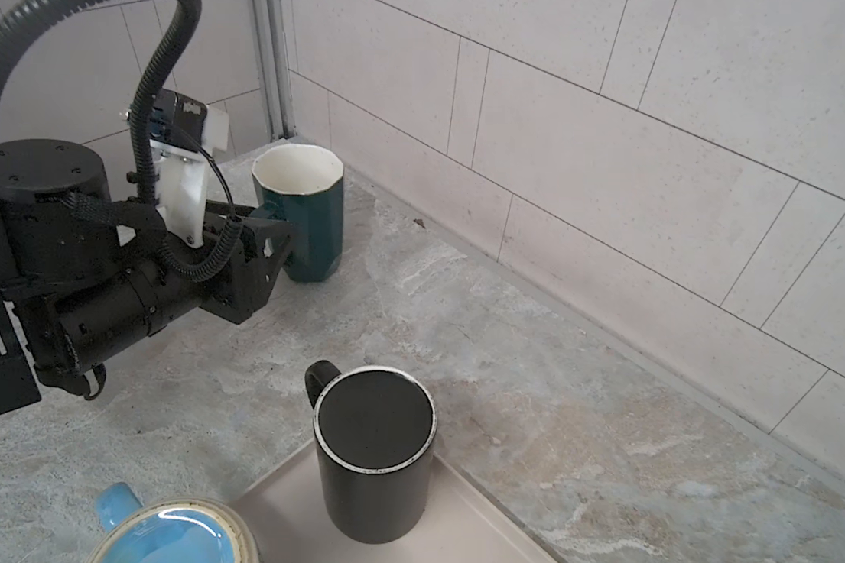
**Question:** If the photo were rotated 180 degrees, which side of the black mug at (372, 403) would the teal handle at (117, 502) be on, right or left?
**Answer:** right

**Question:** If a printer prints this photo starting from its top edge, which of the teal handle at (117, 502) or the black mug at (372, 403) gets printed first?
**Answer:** the black mug

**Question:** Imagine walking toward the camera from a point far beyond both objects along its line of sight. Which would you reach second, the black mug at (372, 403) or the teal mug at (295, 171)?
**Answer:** the black mug

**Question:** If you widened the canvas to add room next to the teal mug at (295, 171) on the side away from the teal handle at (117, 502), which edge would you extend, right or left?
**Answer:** right

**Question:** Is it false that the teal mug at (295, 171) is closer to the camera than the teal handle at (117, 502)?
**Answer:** yes

